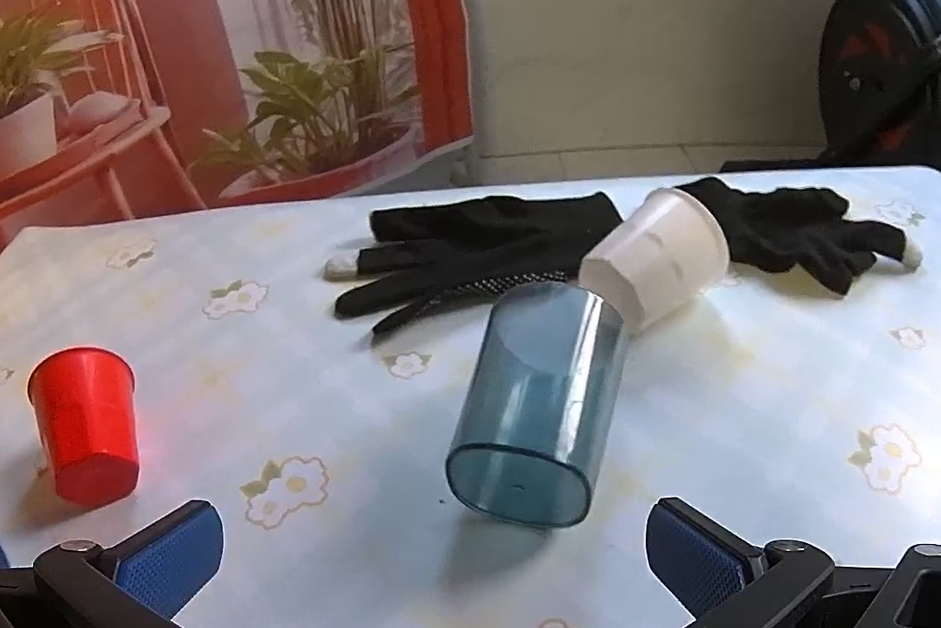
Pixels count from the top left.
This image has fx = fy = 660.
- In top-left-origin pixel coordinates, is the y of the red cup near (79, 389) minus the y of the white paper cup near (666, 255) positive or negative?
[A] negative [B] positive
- [B]
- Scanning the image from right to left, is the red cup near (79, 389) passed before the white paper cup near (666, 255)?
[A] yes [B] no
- [B]
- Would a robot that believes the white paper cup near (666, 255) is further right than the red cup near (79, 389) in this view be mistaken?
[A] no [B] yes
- [A]
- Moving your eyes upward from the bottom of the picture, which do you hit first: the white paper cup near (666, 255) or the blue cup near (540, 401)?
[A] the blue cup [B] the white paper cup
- [A]
